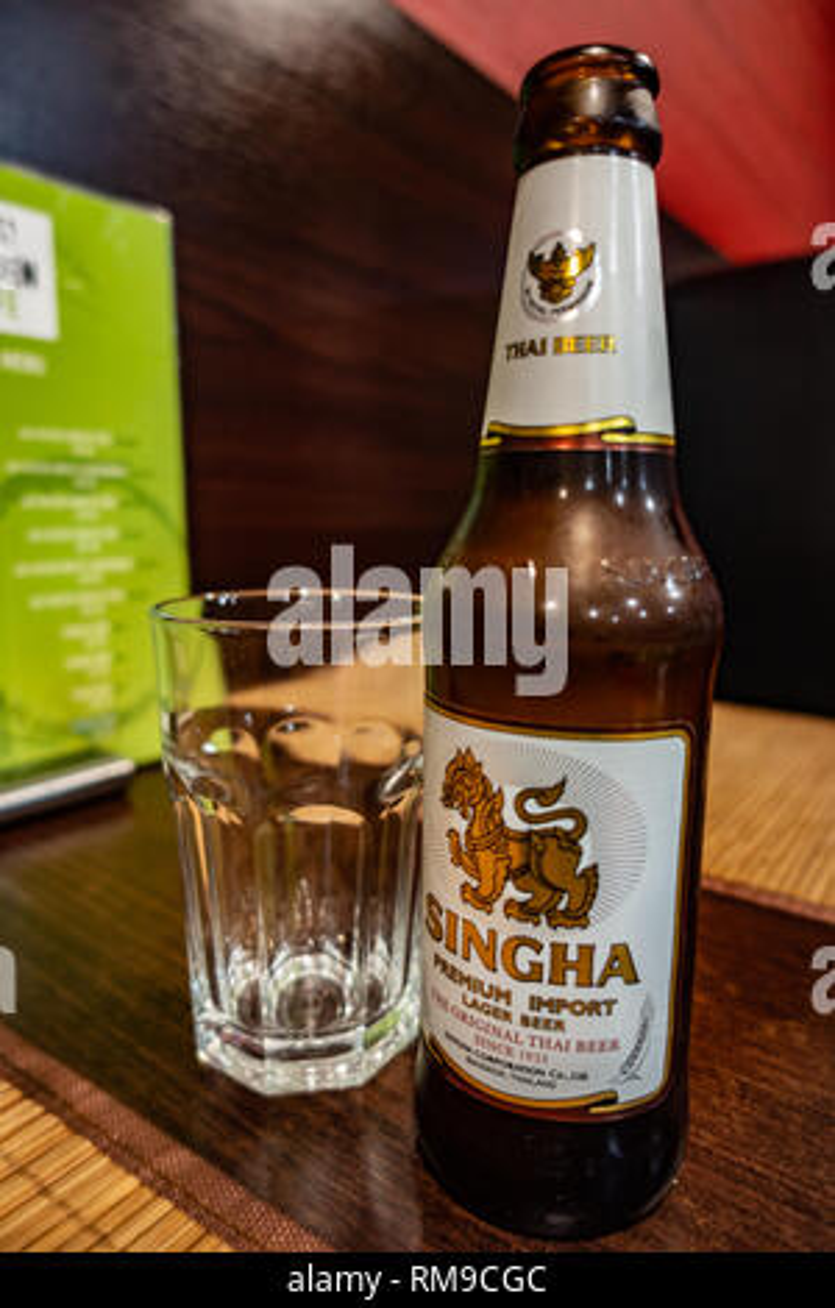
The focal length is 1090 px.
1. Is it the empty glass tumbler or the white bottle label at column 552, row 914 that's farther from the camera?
The empty glass tumbler.
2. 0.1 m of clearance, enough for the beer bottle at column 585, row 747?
Yes.
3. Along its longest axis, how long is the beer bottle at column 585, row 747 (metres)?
About 0.249 m.
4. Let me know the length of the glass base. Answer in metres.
About 0.051 m.
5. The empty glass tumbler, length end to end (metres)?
About 0.122 m.
